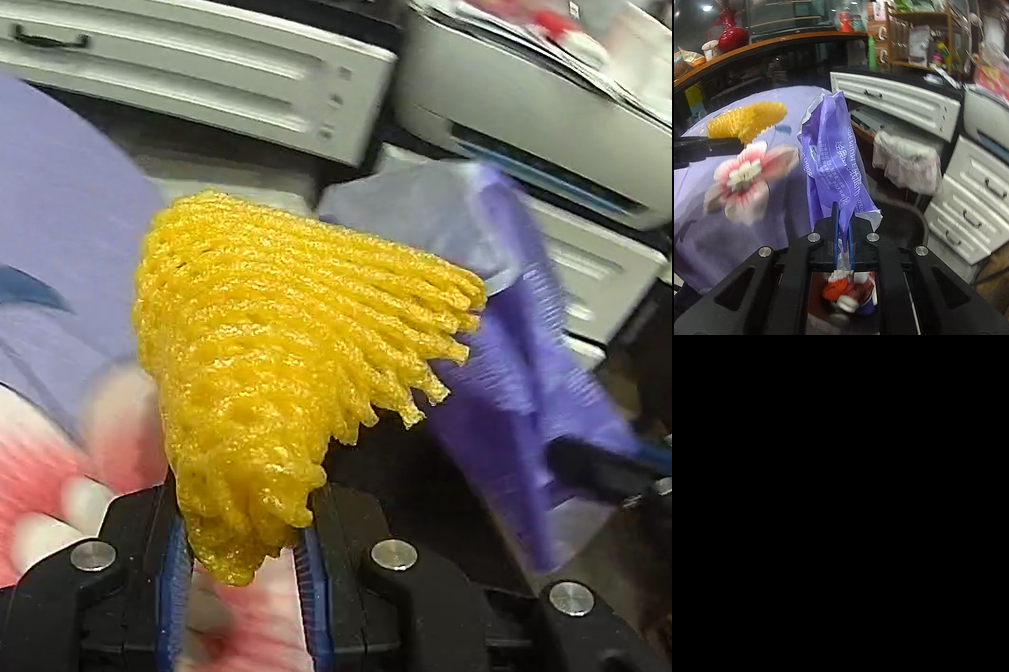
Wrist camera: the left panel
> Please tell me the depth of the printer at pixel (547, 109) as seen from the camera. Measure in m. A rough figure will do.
Looks like 0.56 m.
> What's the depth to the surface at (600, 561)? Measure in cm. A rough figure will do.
I'd say 106 cm.
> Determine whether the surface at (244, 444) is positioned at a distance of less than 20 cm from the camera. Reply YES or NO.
YES.
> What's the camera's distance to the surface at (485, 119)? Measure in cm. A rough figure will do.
Maybe 59 cm.
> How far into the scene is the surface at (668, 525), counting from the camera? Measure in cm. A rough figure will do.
16 cm, roughly.
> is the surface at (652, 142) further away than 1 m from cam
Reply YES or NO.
NO.
